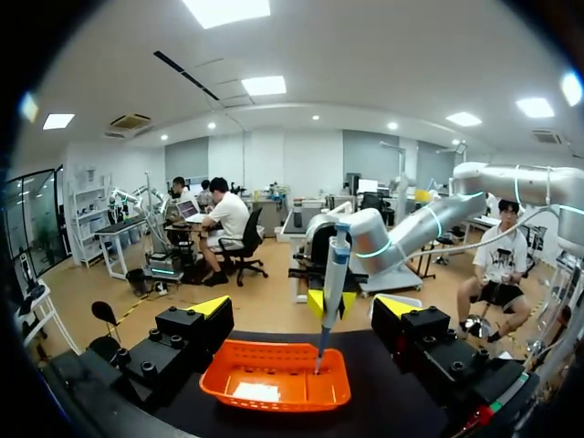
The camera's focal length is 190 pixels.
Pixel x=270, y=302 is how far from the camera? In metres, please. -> Pixel x=270, y=302 lies at roughly 1.825 m from the camera.
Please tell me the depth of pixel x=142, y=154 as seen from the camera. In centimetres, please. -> The camera is separated from pixel x=142, y=154 by 379.2 cm.
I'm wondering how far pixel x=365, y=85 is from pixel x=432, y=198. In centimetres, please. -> From pixel x=432, y=198 to pixel x=365, y=85 it is 253.3 cm.
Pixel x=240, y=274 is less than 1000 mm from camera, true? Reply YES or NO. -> NO
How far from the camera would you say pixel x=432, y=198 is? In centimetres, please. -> The distance between the lens and pixel x=432, y=198 is 324.4 cm.
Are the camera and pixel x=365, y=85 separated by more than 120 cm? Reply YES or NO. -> YES
